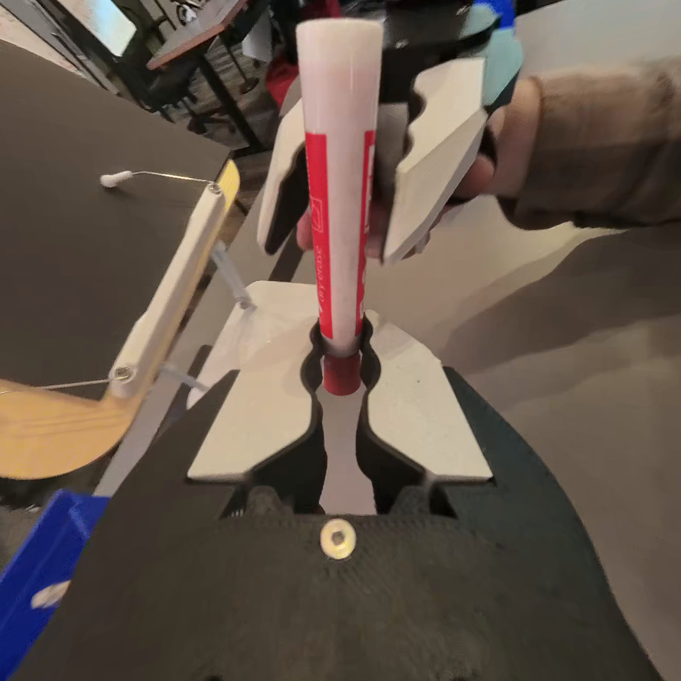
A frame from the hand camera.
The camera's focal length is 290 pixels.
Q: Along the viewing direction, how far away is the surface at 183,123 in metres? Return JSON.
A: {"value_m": 3.378}
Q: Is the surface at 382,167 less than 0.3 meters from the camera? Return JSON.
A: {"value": true}
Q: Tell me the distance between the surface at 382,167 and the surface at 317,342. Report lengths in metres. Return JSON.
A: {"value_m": 0.091}
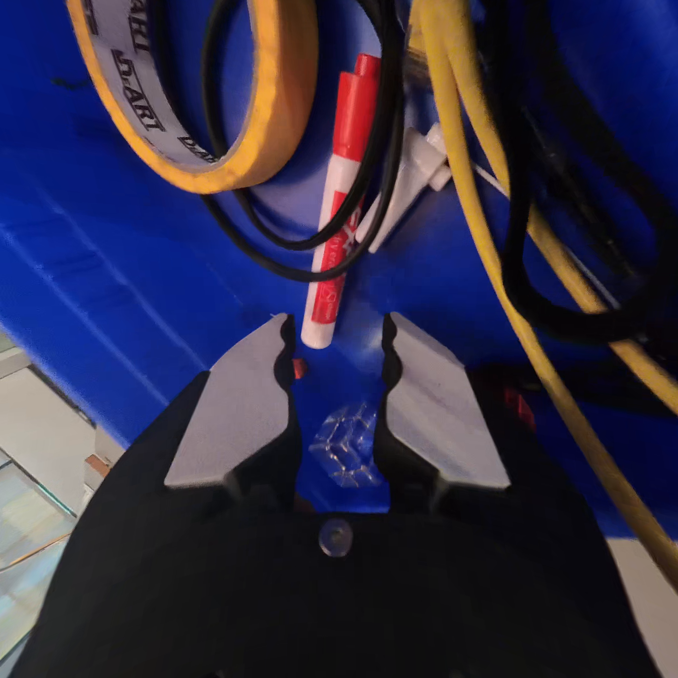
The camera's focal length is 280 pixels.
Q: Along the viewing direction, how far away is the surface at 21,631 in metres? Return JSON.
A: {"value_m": 2.742}
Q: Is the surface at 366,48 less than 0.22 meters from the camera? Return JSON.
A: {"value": true}
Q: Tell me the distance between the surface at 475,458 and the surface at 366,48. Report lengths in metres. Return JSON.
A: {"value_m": 0.135}
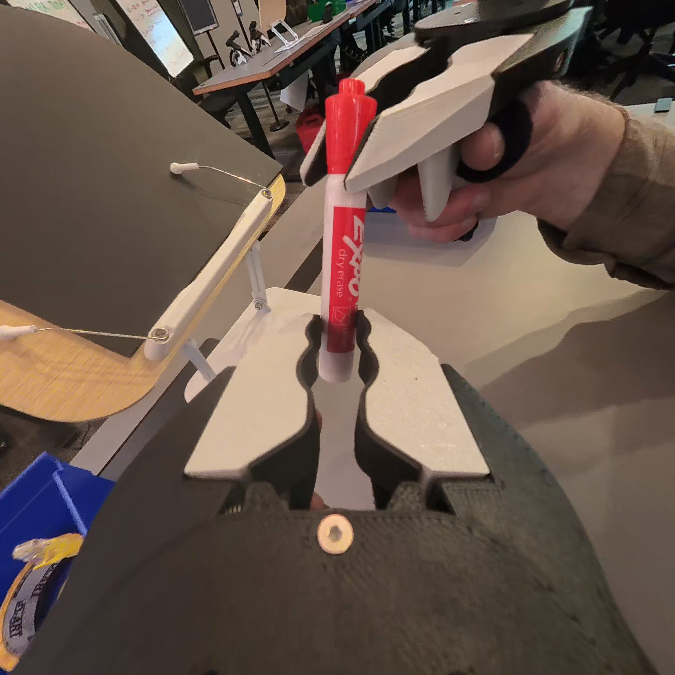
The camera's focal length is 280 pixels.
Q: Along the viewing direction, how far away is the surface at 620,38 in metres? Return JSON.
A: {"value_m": 1.723}
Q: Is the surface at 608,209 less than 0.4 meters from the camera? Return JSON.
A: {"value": true}
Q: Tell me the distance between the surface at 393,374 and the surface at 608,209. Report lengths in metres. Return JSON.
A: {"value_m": 0.247}
